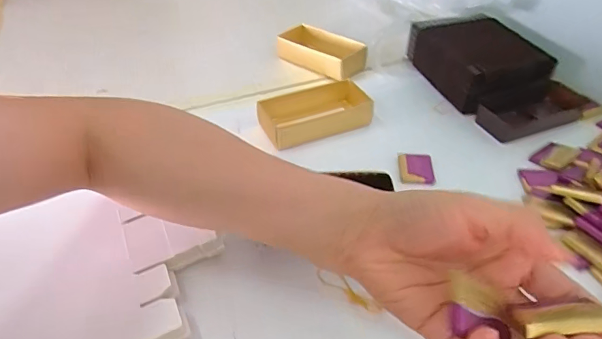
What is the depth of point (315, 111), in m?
0.463
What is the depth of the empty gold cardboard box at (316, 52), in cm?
59.0
